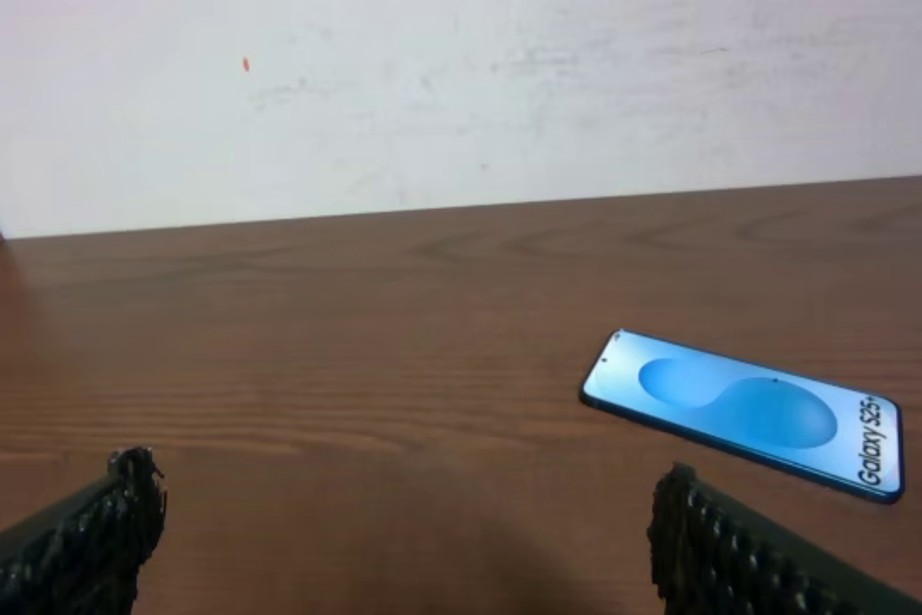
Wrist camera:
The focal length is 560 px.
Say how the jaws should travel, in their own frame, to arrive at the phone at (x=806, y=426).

21.7 cm right, 11.5 cm down and 16.6 cm forward.

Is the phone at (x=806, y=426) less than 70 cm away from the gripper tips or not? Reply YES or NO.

YES.

